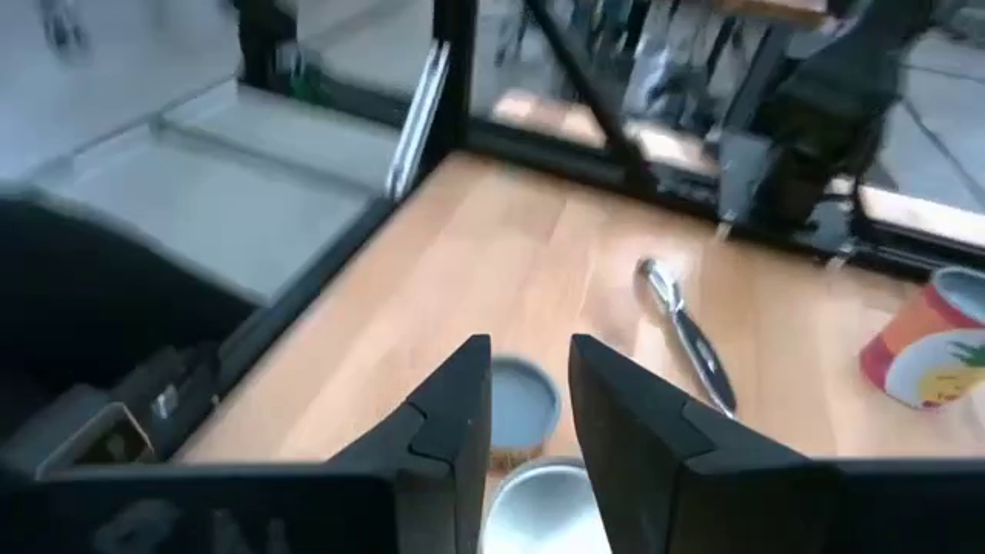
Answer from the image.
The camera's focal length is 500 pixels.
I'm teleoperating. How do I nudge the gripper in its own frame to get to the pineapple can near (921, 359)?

288 mm right / 121 mm down / 207 mm forward

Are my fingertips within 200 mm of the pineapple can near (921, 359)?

no

